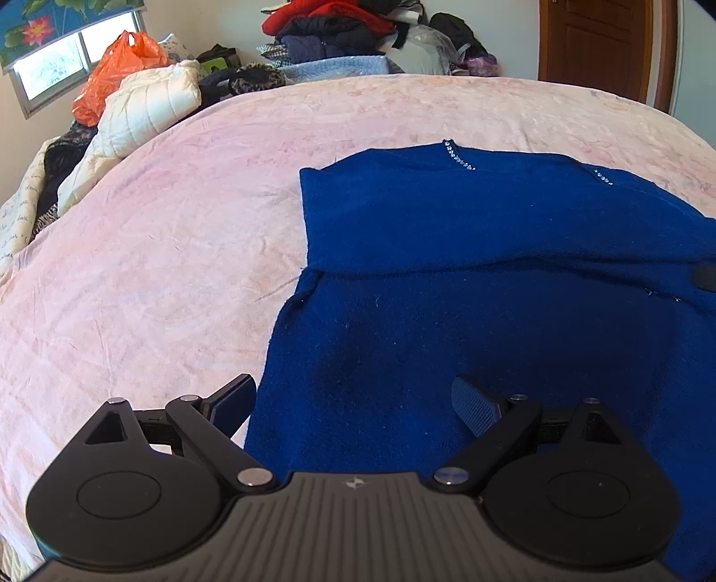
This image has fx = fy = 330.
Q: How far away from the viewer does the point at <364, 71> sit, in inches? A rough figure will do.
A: approximately 31 inches
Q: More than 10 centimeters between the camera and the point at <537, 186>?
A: yes
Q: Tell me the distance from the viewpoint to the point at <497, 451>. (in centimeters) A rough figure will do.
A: approximately 7 centimeters
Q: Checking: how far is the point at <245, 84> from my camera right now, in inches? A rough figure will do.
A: approximately 27 inches
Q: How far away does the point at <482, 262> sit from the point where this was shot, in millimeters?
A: approximately 219 millimeters
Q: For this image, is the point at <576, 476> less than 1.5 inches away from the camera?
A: no
